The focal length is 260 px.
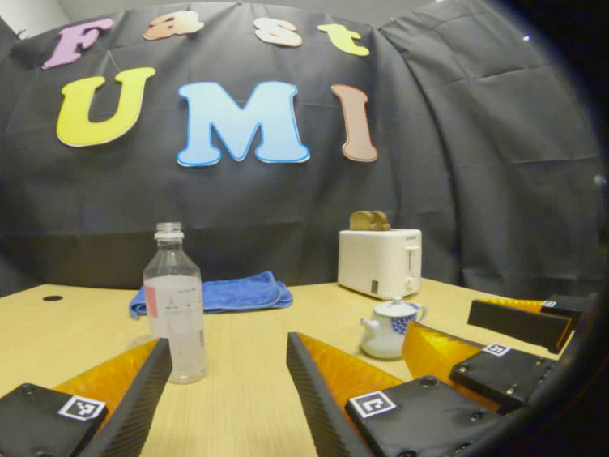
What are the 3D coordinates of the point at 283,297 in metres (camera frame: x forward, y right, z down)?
(0.563, -0.042, 0.176)

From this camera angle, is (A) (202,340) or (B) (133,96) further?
(B) (133,96)

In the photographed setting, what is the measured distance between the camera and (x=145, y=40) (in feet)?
1.83

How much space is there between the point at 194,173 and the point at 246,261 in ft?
0.98

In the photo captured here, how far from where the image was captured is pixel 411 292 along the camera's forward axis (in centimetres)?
54.5

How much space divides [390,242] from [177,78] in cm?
78.0

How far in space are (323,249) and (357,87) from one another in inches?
26.28

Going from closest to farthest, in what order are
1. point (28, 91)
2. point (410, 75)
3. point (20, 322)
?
point (20, 322)
point (28, 91)
point (410, 75)

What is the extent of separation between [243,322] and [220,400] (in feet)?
0.81

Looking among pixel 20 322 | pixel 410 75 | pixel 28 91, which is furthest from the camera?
pixel 410 75

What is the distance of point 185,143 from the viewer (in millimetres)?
606

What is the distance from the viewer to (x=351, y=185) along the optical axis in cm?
78.7

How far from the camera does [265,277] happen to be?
0.66 m

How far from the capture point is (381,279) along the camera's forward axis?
0.55m

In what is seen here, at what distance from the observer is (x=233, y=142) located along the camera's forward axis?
0.65m

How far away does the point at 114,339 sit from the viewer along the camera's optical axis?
0.29 m

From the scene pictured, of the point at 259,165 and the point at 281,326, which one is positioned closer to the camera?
the point at 281,326

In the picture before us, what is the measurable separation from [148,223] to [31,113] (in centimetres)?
66.6

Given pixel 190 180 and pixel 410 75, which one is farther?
pixel 410 75

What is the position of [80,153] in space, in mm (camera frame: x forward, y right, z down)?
(500, -615, -254)

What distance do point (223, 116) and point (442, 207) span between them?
838 mm

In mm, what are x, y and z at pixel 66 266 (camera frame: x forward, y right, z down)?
(504, -670, 134)

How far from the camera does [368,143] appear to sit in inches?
32.17
